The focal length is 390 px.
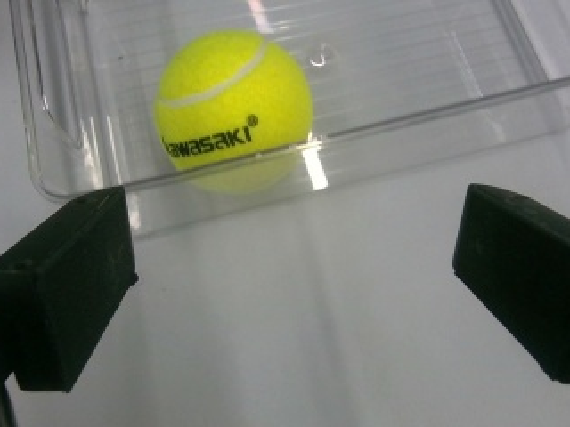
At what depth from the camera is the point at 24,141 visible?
0.662 ft

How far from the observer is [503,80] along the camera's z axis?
226 mm

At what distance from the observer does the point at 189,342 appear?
183 mm

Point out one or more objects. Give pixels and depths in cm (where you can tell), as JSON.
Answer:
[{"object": "tray wall", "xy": [442, 102]}, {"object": "ball", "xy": [236, 105], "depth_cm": 13.8}]

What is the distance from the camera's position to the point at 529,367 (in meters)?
0.19

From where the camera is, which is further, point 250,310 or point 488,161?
point 488,161

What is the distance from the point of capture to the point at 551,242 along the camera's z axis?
74 millimetres

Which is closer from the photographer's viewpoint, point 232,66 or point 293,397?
point 232,66

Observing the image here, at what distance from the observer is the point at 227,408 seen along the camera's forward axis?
0.18 metres

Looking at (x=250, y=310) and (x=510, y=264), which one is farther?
(x=250, y=310)

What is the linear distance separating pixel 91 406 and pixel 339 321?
122mm

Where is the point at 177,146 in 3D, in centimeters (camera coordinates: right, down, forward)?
(-4.1, -2.6, 14.6)

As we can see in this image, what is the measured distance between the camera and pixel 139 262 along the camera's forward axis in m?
0.19

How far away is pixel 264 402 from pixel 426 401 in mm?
76

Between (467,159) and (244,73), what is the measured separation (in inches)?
5.39

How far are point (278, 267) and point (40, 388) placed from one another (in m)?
0.13

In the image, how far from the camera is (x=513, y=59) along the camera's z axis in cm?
23.0

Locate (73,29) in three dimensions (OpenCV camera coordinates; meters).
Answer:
(-0.123, -0.108, 0.218)
